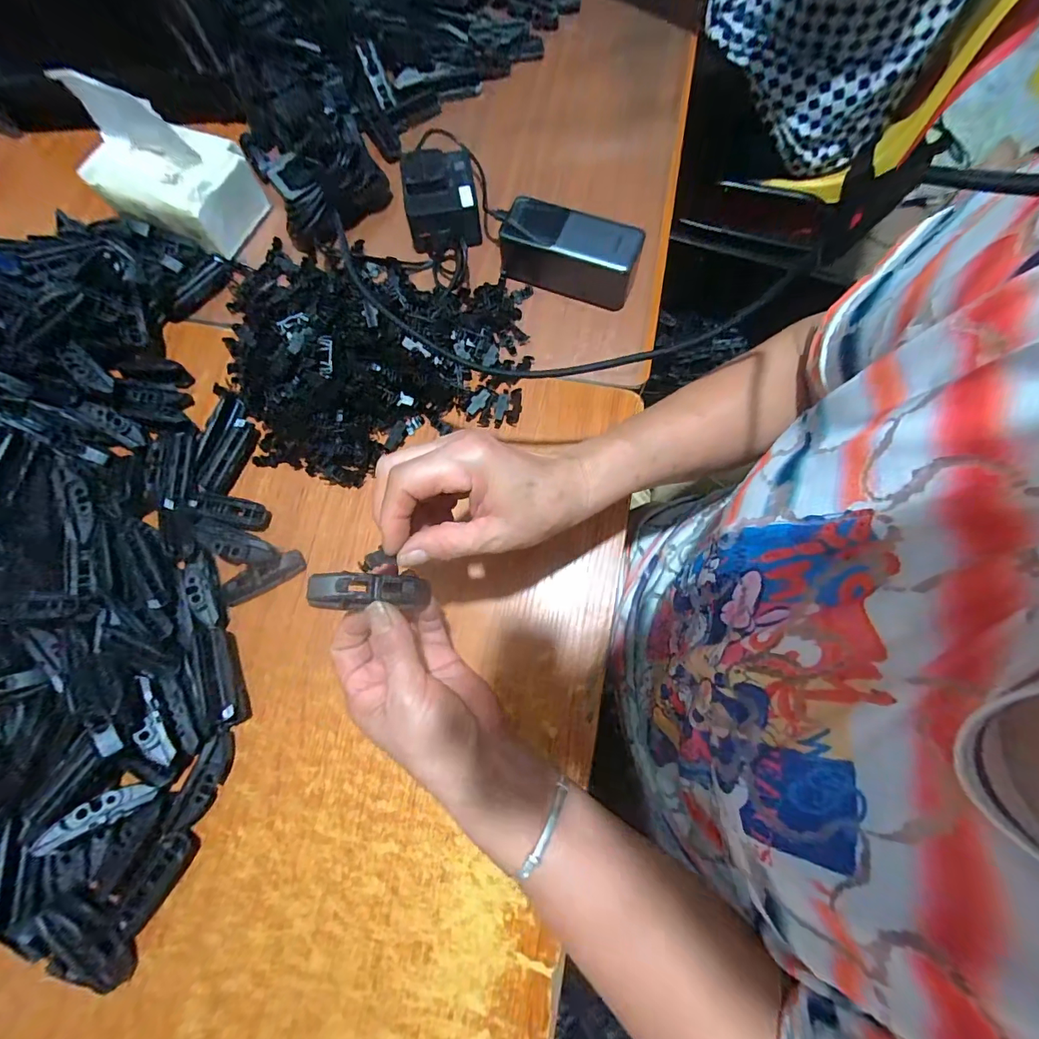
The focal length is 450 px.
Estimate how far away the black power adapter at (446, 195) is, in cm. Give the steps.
Edge pixels: (439, 149), (439, 255)
Physical size ≈ 10.6 cm
Size in the image = 255 - 149 = 106 px
Depth = focal length · physical size / size in the image = 450 · 10.6 / 106 = 45.0 cm
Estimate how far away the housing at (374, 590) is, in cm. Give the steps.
Edge pixels: (306, 592), (430, 592)
Physical size ≈ 7.6 cm
Size in the image = 430 - 306 = 124 px
Depth = focal length · physical size / size in the image = 450 · 7.6 / 124 = 27.6 cm
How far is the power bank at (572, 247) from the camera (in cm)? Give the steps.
Edge pixels: (498, 229), (634, 272)
Physical size ≈ 13.5 cm
Size in the image = √((634 - 498)² + (272 - 229)²) = 143 px
Depth = focal length · physical size / size in the image = 450 · 13.5 / 143 = 42.5 cm
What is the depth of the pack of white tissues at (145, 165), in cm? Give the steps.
Edge pixels: (48, 78), (256, 178)
Physical size ≈ 22.2 cm
Size in the image = √((256 - 48)² + (178 - 78)²) = 231 px
Depth = focal length · physical size / size in the image = 450 · 22.2 / 231 = 43.2 cm
